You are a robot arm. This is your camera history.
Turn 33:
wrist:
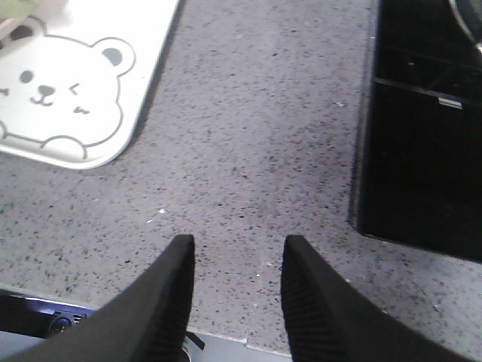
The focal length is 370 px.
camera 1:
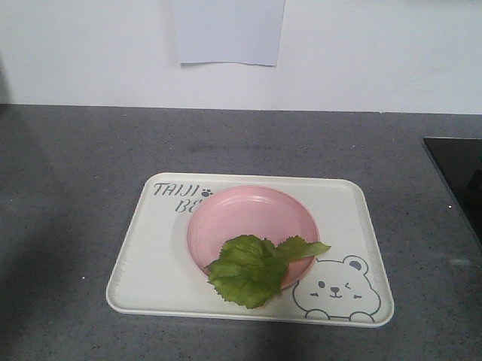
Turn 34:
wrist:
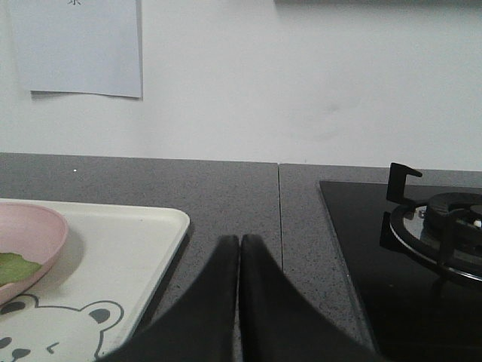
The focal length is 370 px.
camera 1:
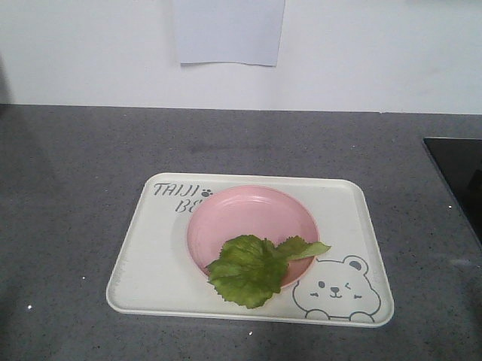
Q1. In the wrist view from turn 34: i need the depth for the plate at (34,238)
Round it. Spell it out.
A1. Fifteen inches

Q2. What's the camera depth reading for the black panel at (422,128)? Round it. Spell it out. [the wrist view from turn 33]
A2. Ten inches

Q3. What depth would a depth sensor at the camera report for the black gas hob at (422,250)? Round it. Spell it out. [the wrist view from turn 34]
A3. Fourteen inches

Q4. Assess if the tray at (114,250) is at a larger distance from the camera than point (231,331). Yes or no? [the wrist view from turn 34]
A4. Yes

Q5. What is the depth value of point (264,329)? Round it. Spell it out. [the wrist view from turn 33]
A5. Nine inches

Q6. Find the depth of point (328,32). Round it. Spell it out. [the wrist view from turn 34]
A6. Twenty-three inches

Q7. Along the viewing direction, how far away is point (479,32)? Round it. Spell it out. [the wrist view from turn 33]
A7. Twelve inches

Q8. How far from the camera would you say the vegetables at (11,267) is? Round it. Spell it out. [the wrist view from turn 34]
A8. Eleven inches

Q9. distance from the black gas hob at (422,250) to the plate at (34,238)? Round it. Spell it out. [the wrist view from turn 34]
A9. Fifteen inches

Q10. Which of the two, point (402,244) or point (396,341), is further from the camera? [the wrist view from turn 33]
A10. Point (402,244)

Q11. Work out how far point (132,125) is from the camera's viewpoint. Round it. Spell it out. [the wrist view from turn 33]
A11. Ten inches

